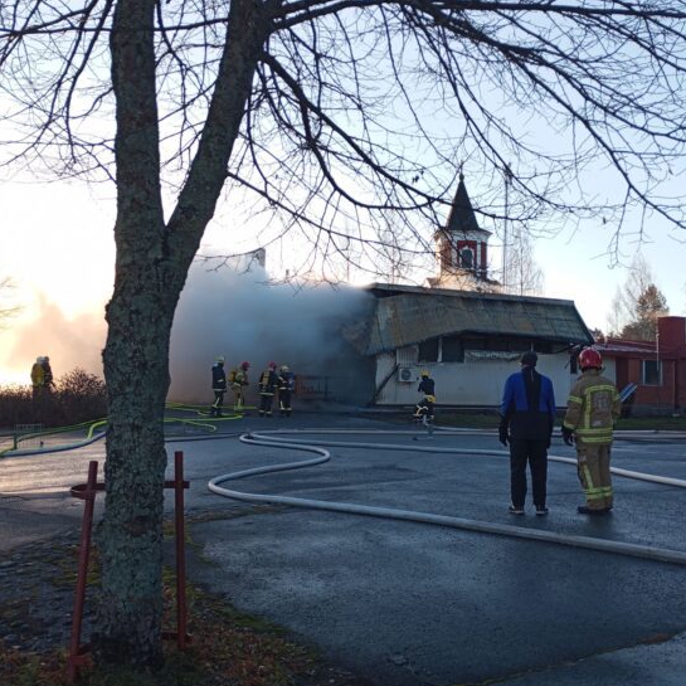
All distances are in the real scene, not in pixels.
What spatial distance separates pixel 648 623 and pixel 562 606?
513 millimetres

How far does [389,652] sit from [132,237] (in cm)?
241

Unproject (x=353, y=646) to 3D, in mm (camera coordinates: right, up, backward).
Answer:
(52, -1568, -4166)

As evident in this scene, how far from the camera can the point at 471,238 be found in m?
5.72

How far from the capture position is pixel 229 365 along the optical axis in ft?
102

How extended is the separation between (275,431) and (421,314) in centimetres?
1087

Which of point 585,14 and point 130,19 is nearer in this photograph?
point 130,19

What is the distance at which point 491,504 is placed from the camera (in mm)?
8494

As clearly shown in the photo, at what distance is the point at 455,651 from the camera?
4095 millimetres

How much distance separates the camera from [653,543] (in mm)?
6625

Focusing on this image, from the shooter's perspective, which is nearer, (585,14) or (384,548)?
(585,14)

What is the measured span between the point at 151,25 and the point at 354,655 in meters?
3.24

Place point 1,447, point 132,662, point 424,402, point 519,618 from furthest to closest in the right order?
point 424,402, point 1,447, point 519,618, point 132,662

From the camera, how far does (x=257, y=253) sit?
650cm

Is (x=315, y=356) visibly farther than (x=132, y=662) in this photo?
Yes

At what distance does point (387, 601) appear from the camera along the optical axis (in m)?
4.96

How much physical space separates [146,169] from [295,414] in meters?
22.2

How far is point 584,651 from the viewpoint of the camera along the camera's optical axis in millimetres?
4105

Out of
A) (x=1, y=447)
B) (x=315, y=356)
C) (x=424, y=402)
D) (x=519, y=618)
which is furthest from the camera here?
(x=315, y=356)

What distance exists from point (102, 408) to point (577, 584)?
18471 mm

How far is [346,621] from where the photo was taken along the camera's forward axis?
4572 millimetres

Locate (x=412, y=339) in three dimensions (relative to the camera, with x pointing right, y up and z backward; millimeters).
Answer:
(2463, 134, -28542)

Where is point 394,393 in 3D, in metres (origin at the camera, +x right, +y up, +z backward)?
(1.86, -1.82, -28.97)
